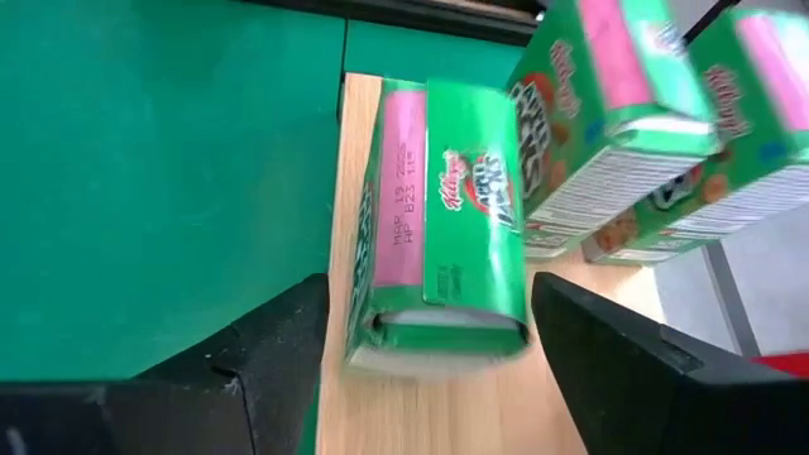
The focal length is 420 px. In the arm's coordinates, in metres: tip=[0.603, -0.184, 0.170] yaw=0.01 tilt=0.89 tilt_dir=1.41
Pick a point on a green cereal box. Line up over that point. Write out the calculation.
Green cereal box: pixel (435, 234)
Where the gripper would land: (442, 295)
Gap right in the picture ≈ -0.009 m
Gap up in the picture ≈ 0.005 m
Picture right, in the arm's axes = (cos(yaw), sin(yaw)) = (cos(0.01), sin(0.01)) = (1.000, 0.010)
Picture up, in the arm's axes = (-sin(yaw), cos(yaw)) = (-0.010, 1.000)
Move = gap right × picture right + gap up × picture up = -0.009 × (1.000, 0.010) + 0.005 × (-0.010, 1.000) = (-0.009, 0.005) m
Goal = tip + move = (0.603, -0.184) + (-0.009, 0.005) = (0.594, -0.179) m
Distance to move = √((-0.009)² + 0.005²) = 0.010 m
Lined up already (within 0.02 m)? 0.010 < 0.02, so yes
